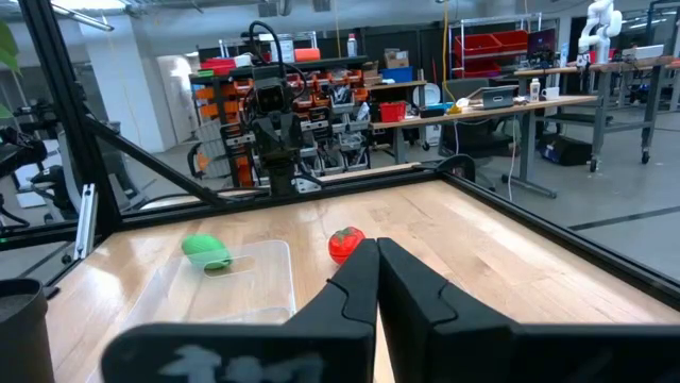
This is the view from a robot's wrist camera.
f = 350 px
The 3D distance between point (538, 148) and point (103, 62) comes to 526.5 cm.
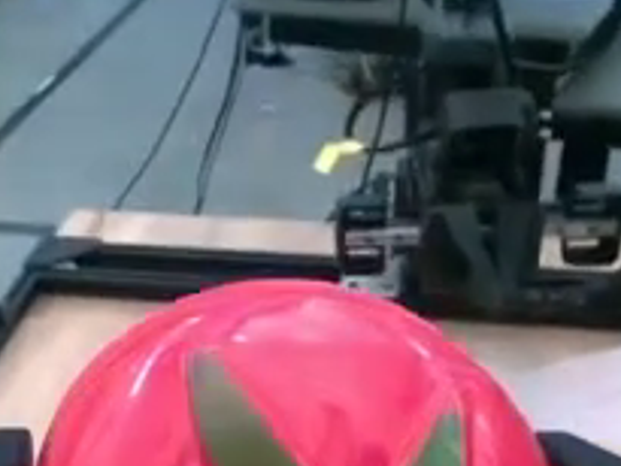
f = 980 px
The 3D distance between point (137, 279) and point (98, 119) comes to 293.6 cm.
